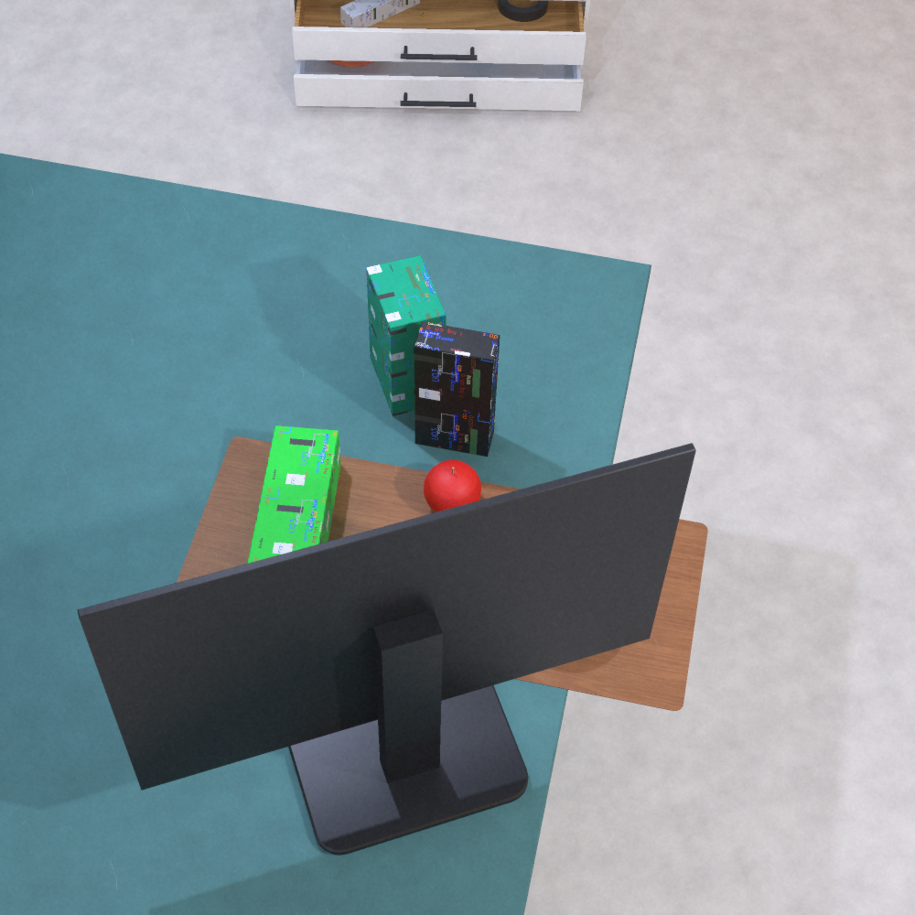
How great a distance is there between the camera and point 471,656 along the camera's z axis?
55.25 inches

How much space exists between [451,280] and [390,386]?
0.756ft

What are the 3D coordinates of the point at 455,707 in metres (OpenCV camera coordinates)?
(-0.002, 0.257, 1.550)

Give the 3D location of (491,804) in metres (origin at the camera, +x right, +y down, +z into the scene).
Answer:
(0.034, 0.343, 1.489)

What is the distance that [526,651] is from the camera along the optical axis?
1433 mm

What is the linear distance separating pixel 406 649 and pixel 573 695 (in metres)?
1.143

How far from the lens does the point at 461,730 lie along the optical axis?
60.43 inches

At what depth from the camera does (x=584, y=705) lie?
238.4 cm

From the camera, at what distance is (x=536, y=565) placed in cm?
130.9

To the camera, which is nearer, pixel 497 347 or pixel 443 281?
pixel 497 347

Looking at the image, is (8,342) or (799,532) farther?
(799,532)

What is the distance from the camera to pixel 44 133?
10.310 ft

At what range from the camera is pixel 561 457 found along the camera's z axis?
175.4 centimetres

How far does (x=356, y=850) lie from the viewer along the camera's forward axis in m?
1.464

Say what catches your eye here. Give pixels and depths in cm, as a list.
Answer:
- box (399, 325): 166.0 cm

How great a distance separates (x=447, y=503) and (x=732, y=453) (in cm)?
114.1

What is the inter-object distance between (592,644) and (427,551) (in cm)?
30.3

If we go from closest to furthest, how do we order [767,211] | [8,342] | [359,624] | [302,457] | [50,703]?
1. [359,624]
2. [50,703]
3. [302,457]
4. [8,342]
5. [767,211]
